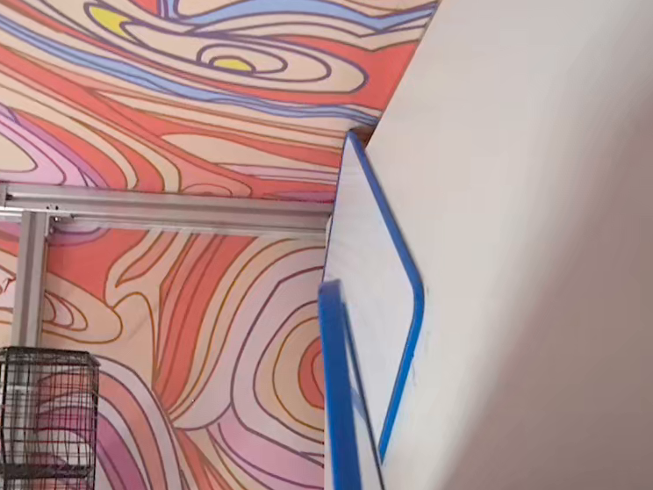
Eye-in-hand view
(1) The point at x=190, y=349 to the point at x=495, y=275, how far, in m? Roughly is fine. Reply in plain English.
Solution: Straight-line distance, the point at x=190, y=349 to the point at x=495, y=275: 0.52 metres.
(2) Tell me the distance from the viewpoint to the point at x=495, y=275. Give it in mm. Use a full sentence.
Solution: The distance between the lens and the point at x=495, y=275 is 311 millimetres.
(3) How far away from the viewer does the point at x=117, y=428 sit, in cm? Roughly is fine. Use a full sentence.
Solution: The distance between the lens and the point at x=117, y=428 is 69 centimetres.
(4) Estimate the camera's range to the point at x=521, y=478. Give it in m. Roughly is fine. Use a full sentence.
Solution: From the lens, the point at x=521, y=478 is about 0.26 metres away.
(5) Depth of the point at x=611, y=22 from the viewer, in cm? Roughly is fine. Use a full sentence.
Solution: The depth of the point at x=611, y=22 is 24 centimetres.
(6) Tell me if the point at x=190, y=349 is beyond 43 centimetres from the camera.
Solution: yes
